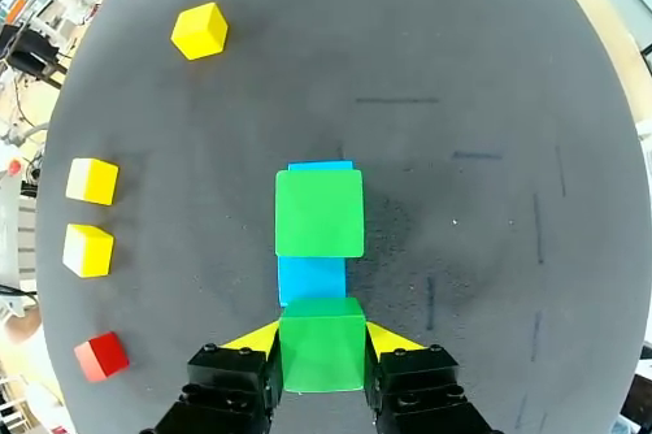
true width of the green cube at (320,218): 1.2 inches
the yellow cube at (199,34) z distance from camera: 5.4 inches
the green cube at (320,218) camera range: 3.6 inches
